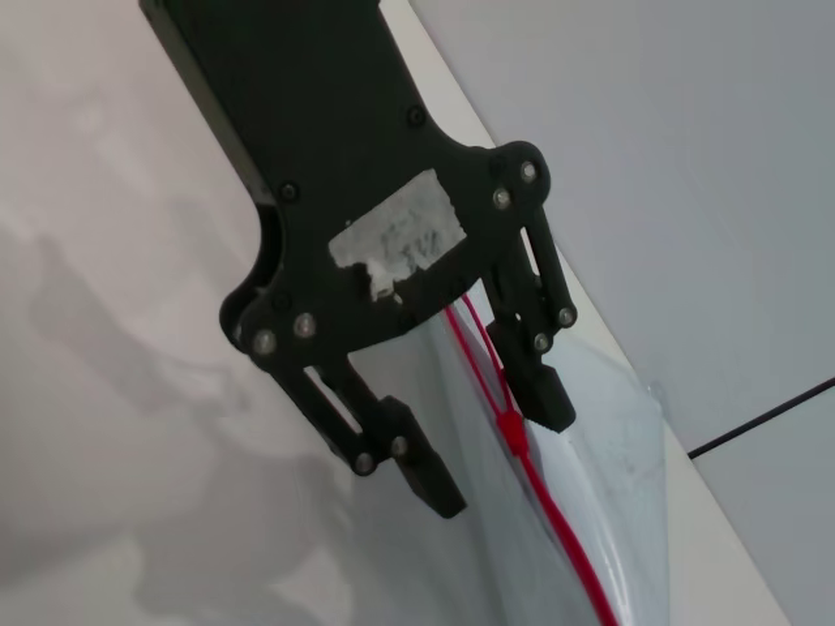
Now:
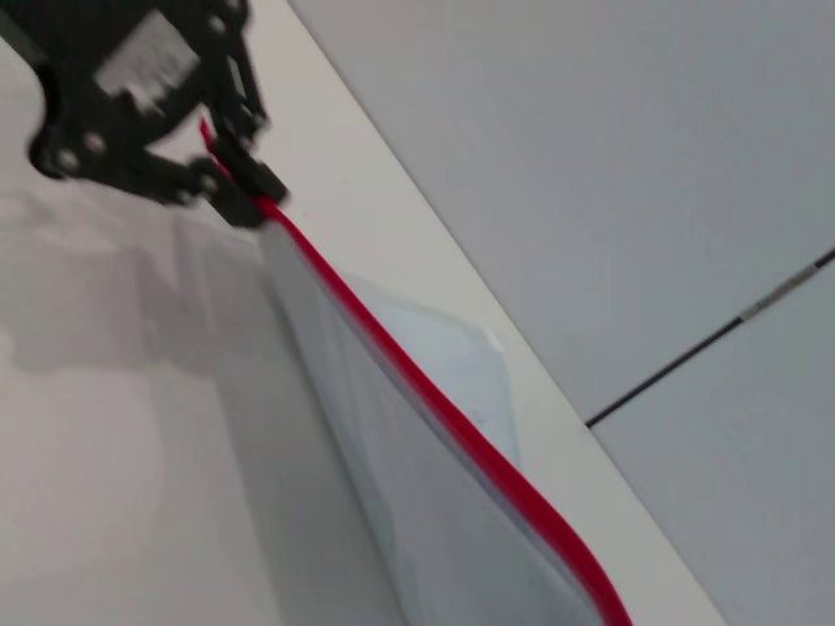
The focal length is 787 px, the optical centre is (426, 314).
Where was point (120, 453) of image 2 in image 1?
[230, 453]
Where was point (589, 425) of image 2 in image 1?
[691, 456]
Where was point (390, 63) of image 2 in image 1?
[510, 62]
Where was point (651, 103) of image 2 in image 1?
[797, 124]
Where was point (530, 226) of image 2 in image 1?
[646, 242]
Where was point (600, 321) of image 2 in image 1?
[715, 349]
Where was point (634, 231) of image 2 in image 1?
[764, 258]
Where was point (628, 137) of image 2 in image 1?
[767, 158]
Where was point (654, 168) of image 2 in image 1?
[793, 194]
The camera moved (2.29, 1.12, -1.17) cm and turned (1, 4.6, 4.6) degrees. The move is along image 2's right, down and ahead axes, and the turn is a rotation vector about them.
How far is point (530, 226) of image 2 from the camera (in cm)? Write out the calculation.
Match in image 1: (646, 242)
Lens distortion: small
With the camera's turn undone = (646, 242) rotated by (-1, -4.6, -4.6) degrees = (573, 242)
Shift in x = 573 − 530 = 43 px
Pixels from centre = 573 − 426 = 147 px
Depth = (focal length × move right − pixels from centre × move ahead) ÷ shift = (787 × 2.29 − 147 × (-1.17)) ÷ 43 = (1802.23 − (-171.99)) ÷ 43 = 1974.22 ÷ 43 = 45.9 cm
